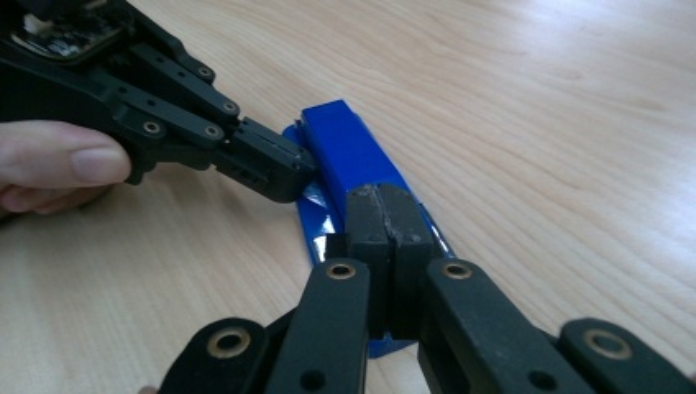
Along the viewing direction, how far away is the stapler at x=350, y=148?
16.2 cm, roughly.
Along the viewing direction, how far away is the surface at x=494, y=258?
15.9 cm, roughly.
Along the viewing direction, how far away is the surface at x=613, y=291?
14.6 cm, roughly.
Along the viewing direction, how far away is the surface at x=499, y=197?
18.1 cm, roughly.
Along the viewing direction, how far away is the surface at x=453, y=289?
6.6 cm, roughly.
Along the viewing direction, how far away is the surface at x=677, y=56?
24.8 cm, roughly.
